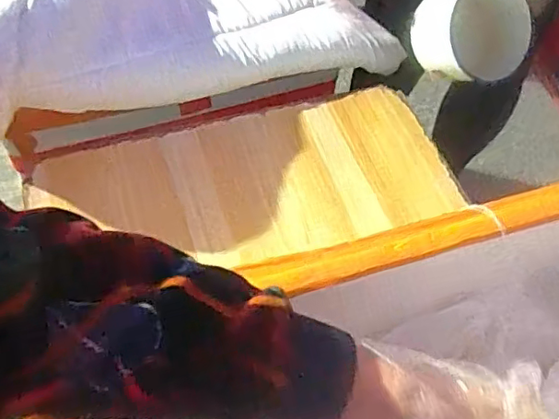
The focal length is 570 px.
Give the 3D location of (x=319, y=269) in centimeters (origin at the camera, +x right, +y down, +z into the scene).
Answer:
(2.9, 4.3, 43.0)

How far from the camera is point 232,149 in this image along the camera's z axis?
807mm

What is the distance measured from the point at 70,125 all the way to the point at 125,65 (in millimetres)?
167

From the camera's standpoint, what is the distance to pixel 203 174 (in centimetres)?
80.4

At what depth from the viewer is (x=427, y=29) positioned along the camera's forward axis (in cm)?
78.0

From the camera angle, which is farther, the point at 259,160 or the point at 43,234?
the point at 259,160

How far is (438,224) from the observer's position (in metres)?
0.467

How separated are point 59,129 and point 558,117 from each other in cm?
87.1

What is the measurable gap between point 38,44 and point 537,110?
893 mm

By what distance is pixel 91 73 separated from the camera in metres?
0.727

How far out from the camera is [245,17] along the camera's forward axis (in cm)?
85.4

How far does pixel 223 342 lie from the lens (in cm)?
32.8

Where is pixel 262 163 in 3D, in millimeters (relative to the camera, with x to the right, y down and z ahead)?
(-24, -69, 813)

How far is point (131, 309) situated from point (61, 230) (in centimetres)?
5.8

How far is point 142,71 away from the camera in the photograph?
75.4cm

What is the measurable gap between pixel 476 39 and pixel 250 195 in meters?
0.374

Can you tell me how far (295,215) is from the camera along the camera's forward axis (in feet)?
2.507

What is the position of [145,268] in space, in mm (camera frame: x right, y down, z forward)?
(-75, 31, 323)

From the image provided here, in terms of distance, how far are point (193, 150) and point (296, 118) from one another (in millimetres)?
159

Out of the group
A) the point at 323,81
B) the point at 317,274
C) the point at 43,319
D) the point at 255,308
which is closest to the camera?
the point at 43,319

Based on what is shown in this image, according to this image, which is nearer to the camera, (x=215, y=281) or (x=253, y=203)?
(x=215, y=281)

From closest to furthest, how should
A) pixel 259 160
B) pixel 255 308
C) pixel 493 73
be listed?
pixel 255 308
pixel 493 73
pixel 259 160

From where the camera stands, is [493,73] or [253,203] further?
[253,203]
